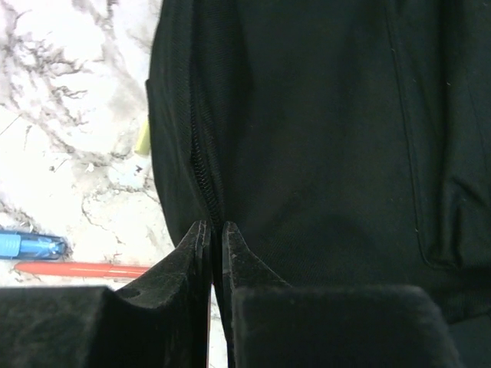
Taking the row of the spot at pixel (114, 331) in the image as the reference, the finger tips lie above it.
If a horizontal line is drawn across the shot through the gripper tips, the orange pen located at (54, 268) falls below it.
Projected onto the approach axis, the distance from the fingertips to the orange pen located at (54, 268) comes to 5 cm.
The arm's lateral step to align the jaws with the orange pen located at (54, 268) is 15 cm left.
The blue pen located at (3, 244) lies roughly 24 cm from the fingertips.
